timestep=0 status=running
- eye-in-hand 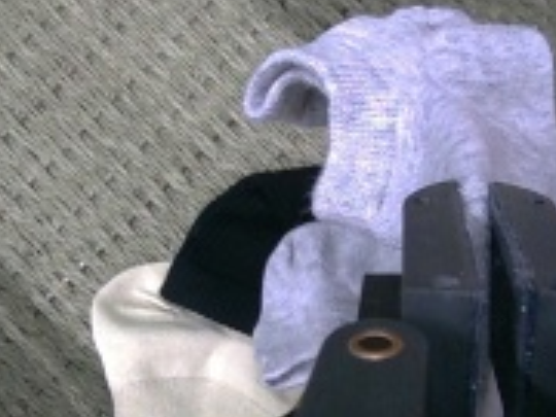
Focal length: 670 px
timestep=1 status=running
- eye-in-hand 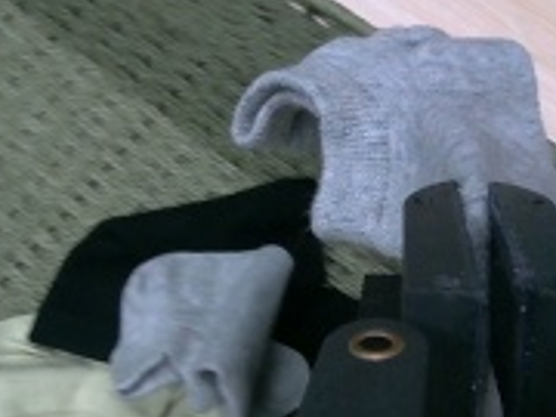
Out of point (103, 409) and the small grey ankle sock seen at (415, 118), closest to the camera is the small grey ankle sock seen at (415, 118).
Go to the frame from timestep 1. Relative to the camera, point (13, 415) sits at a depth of 30.1cm.
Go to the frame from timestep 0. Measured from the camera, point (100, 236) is 32.0cm away.
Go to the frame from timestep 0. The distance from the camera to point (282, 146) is 30.9cm.
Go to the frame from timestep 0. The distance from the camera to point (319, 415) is 6.4cm.
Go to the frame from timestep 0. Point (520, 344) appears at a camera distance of 7.7cm.
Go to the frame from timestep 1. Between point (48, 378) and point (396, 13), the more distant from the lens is point (396, 13).
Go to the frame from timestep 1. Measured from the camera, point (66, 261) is 32.8cm away.
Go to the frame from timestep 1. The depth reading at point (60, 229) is 36.0cm.
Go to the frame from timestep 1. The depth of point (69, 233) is 35.9cm.
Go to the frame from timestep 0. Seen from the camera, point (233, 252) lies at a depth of 28.3cm.
